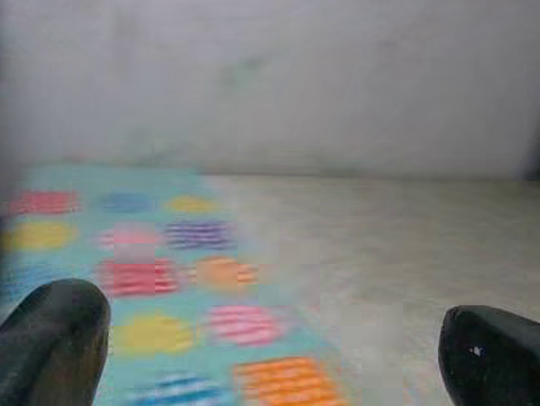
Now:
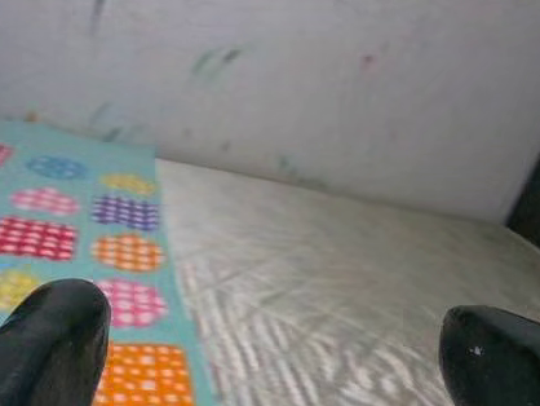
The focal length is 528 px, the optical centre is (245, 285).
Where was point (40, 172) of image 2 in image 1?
[111, 210]
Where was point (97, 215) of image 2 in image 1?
[177, 242]
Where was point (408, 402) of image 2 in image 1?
hidden
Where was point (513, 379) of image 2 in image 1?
on the gripper
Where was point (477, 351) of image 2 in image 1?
on the gripper
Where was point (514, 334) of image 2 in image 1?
on the gripper
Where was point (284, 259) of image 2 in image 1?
[357, 252]
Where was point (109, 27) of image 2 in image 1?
[138, 58]
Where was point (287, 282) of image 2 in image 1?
[370, 274]
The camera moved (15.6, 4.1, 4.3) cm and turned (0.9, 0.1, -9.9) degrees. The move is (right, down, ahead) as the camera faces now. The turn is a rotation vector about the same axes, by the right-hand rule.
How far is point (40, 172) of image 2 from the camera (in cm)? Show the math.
Match in image 1: (111, 210)
Lens distortion: small
With the camera's turn undone = (111, 210) rotated by (-0.9, -0.1, 9.9) degrees = (125, 196)
Parallax in x = 125 - 40 = 85 px
Pixels from centre = 125 - 245 = -120 px
Depth = (focal length * move right - pixels from centre * move ahead) / parallax = (528 * 15.6 - (-120) * 4.3) / 85 = (8236.8 - (-516)) / 85 = 8752.8 / 85 = 103.0 cm
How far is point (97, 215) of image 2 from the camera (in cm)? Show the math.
Match in image 1: (177, 242)
Lens distortion: small
With the camera's turn undone = (177, 242) rotated by (-0.9, -0.1, 9.9) degrees = (184, 239)
Parallax in x = 184 - 97 = 87 px
Pixels from centre = 184 - 245 = -61 px
Depth = (focal length * move right - pixels from centre * move ahead) / parallax = (528 * 15.6 - (-61) * 4.3) / 87 = (8236.8 - (-262.3)) / 87 = 8499.1 / 87 = 97.7 cm
